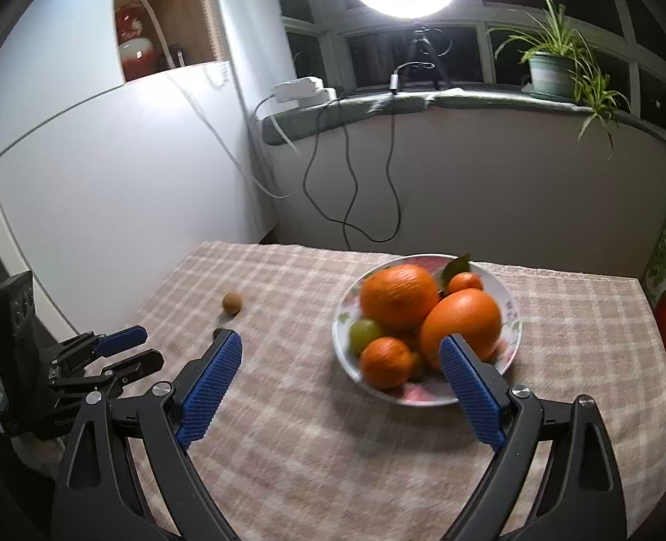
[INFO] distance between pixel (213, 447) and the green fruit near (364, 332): 0.183 metres
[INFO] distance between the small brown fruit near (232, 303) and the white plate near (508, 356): 0.319 metres
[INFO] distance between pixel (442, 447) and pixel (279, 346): 0.196 metres
